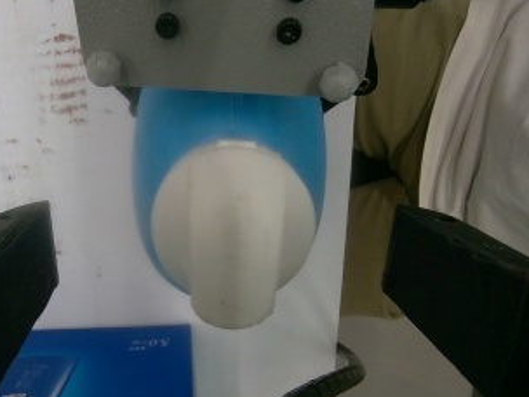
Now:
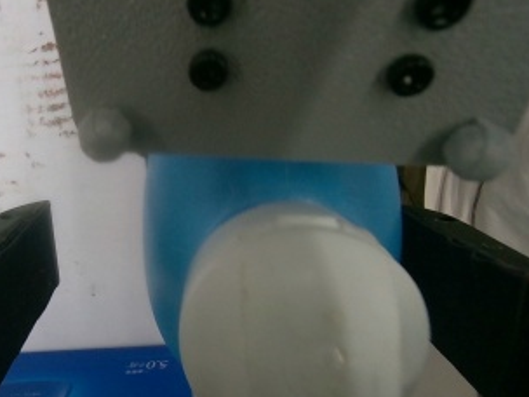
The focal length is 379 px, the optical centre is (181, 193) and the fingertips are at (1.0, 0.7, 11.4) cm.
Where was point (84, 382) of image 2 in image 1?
[90, 357]
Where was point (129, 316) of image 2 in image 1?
[132, 297]
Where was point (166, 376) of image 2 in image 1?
[167, 352]
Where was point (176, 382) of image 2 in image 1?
[177, 358]
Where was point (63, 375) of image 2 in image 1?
[70, 350]
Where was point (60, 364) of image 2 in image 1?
[66, 341]
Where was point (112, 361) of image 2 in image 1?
[116, 339]
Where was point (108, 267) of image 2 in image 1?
[113, 250]
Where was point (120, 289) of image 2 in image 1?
[124, 272]
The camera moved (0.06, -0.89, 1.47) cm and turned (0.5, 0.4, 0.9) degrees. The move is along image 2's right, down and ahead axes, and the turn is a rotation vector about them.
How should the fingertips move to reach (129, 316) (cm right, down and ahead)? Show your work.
Same point in image 1: (132, 297)
Lens distortion: small
Corrected for the turn = (132, 297) rotated by (-0.5, -0.4, -0.9) degrees = (131, 301)
Disparity in y = 301 - 316 = -15 px
Pixels from centre = 301 - 193 = 108 px
Depth = (focal length × move down - pixels from centre × move ahead) / disparity = (379 × (-0.89) - 108 × 1.47) / (-15) = (-337.31 - 158.76) / (-15) = -496.07 / (-15) = 33.1 cm
Right of the camera = (x - centre x) × depth / focal length = (129 - 181) × 33.1 / 379 = -4.5 cm
Down from the camera = (y - centre y) × depth / focal length = (316 - 193) × 33.1 / 379 = 10.7 cm
Offset = (right, down, depth) - fingertips = (-4.5, 10.7, 33.1) - (1.0, 0.7, 11.4) = (-5.5, 10.0, 21.7) cm
Between the fingers? no
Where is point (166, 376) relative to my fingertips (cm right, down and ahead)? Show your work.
Same point in image 1: (167, 352)
Lens distortion: small
Corrected for the turn = (167, 352) rotated by (-0.5, -0.4, -0.9) degrees = (167, 356)
Disparity in y = 356 - 376 = -20 px
Pixels from centre = 356 - 193 = 163 px
Depth = (focal length × move down - pixels from centre × move ahead) / disparity = (379 × (-0.89) - 163 × 1.47) / (-20) = (-337.31 - 239.61) / (-20) = -576.92 / (-20) = 28.8 cm
Right of the camera = (x - centre x) × depth / focal length = (166 - 181) × 28.8 / 379 = -1.1 cm
Down from the camera = (y - centre y) × depth / focal length = (376 - 193) × 28.8 / 379 = 13.9 cm
Offset = (right, down, depth) - fingertips = (-1.1, 13.9, 28.8) - (1.0, 0.7, 11.4) = (-2.1, 13.2, 17.4) cm
Between the fingers? no
